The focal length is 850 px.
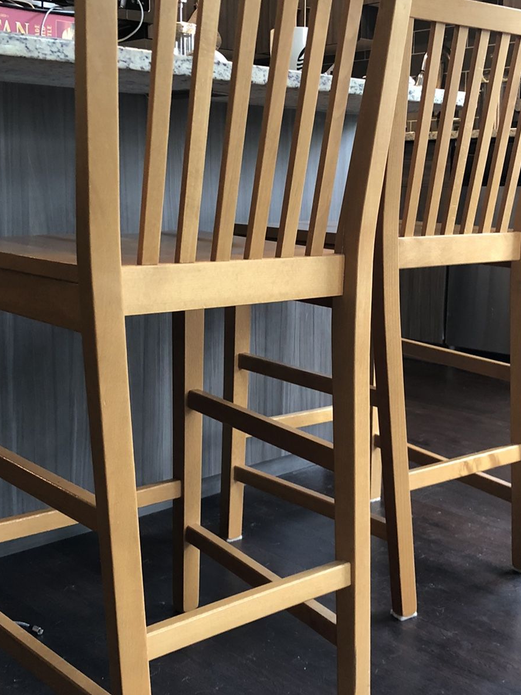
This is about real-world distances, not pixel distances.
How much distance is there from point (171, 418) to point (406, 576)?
67 centimetres

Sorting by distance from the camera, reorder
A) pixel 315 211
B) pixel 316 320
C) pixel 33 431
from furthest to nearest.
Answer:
1. pixel 316 320
2. pixel 33 431
3. pixel 315 211

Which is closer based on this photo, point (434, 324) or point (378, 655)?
point (378, 655)

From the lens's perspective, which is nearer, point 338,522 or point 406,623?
point 338,522

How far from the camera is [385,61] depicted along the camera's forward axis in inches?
39.5

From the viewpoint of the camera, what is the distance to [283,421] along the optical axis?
1.65 metres

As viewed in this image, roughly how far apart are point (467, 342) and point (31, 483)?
8.88 ft

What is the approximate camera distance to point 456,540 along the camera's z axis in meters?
1.74

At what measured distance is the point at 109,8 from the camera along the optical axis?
0.79 meters

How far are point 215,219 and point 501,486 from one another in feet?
3.01

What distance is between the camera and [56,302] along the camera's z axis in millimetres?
921

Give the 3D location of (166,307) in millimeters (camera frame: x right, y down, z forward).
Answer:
(-99, -42, 903)

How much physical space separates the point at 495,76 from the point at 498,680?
922 millimetres

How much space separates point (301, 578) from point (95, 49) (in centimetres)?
64

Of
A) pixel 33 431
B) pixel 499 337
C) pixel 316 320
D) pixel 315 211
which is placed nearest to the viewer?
pixel 315 211

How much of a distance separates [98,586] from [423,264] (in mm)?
803

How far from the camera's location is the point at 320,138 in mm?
1985

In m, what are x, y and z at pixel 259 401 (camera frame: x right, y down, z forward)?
(0.00, 0.13, 2.04)

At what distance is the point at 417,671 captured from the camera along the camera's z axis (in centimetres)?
127

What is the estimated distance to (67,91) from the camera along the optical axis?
5.27 ft

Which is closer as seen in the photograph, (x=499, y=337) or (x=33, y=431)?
(x=33, y=431)

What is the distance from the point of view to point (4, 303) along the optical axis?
3.35 feet

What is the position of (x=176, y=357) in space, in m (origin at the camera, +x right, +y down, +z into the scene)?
(-0.14, 0.02, 1.46)
